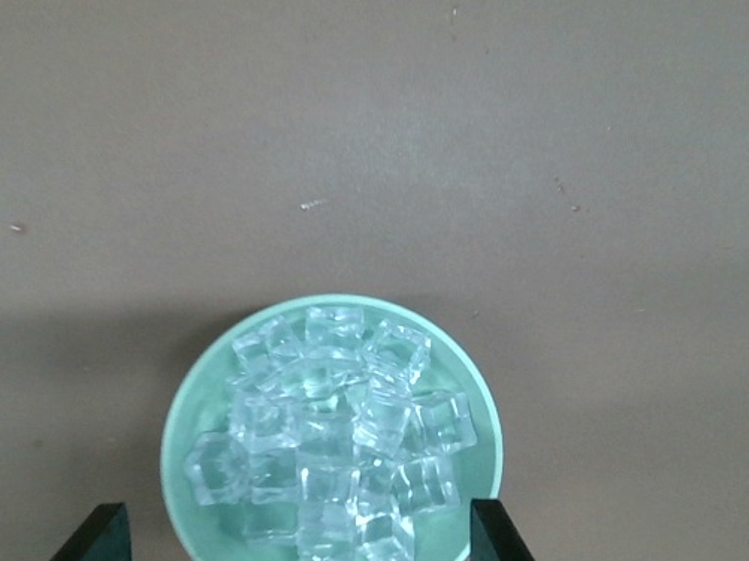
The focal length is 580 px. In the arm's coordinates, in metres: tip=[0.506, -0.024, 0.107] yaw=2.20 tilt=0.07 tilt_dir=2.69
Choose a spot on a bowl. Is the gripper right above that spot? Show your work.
Bowl: pixel (189, 531)
Where the gripper would land: (299, 428)
Error right in the image ≈ -0.044 m
Error up in the image ≈ -0.035 m
Image right, in the arm's axes = (cos(yaw), sin(yaw)) = (cos(2.20), sin(2.20)) = (-0.589, 0.808)
Image up, in the arm's axes = (-sin(yaw), cos(yaw)) = (-0.808, -0.589)
Move = error right × image right + error up × image up = -0.044 × (-0.589, 0.808) + (-0.035) × (-0.808, -0.589) = (0.054, -0.015) m
Goal = tip + move = (0.506, -0.024) + (0.054, -0.015) = (0.560, -0.039) m
Length of the move = √(0.054² + (-0.015)²) = 0.056 m
Lined up (within 0.02 m)? 0.056 ≥ 0.02, so no
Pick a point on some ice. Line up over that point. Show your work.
Ice: pixel (328, 442)
Where the gripper would land: (299, 428)
Error right in the image ≈ 0.012 m
Error up in the image ≈ -0.007 m
Image right, in the arm's axes = (cos(yaw), sin(yaw)) = (cos(2.20), sin(2.20)) = (-0.589, 0.808)
Image up, in the arm's axes = (-sin(yaw), cos(yaw)) = (-0.808, -0.589)
Move = error right × image right + error up × image up = 0.012 × (-0.589, 0.808) + (-0.007) × (-0.808, -0.589) = (-0.001, 0.014) m
Goal = tip + move = (0.506, -0.024) + (-0.001, 0.014) = (0.505, -0.010) m
Length of the move = √((-0.001)² + 0.014²) = 0.014 m
Lined up already (within 0.02 m)? 0.014 < 0.02, so yes
